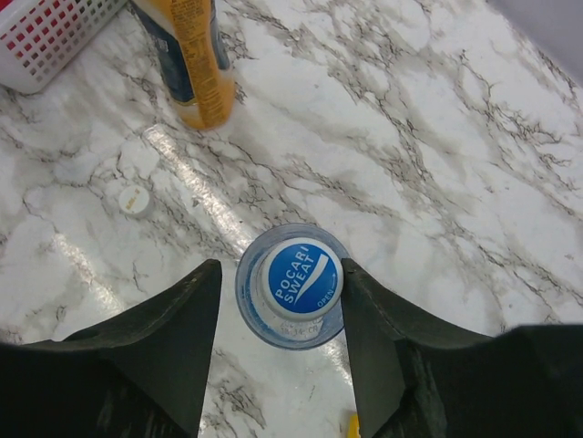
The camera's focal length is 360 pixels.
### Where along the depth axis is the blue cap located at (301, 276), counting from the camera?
131 mm

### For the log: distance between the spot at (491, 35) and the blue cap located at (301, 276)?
444 mm

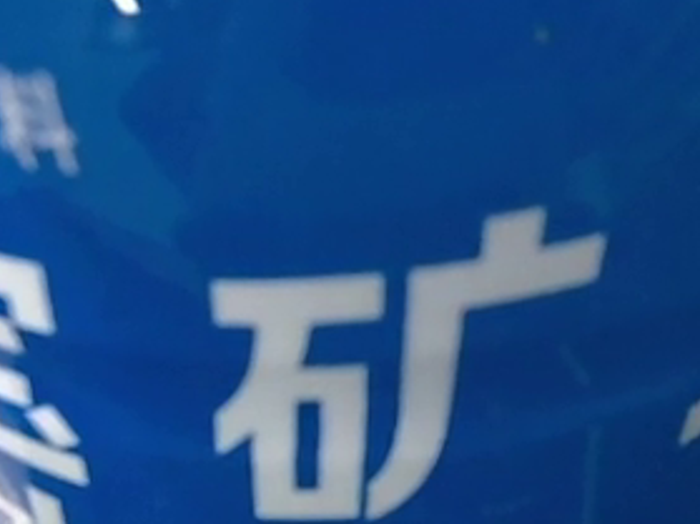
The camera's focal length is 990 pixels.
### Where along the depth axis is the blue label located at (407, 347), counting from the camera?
48 mm

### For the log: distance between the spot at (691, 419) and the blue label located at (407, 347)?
17 mm

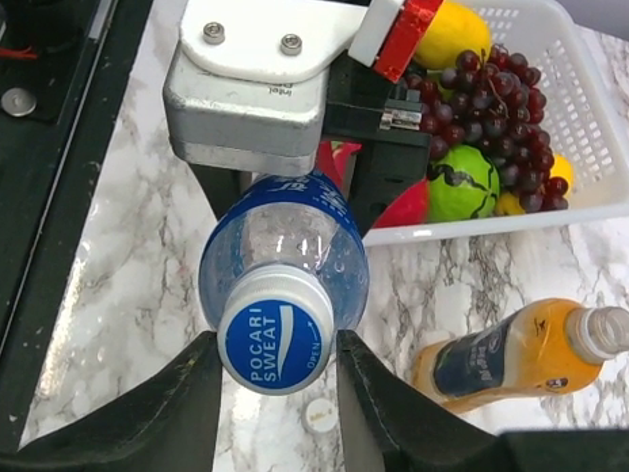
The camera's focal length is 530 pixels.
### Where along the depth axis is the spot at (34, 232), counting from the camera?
456 mm

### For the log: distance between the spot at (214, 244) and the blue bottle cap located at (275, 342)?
54 mm

